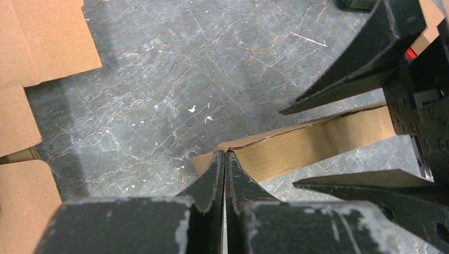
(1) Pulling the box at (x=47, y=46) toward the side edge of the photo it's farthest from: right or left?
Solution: right
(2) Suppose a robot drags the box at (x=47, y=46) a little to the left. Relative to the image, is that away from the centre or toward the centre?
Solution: away from the centre
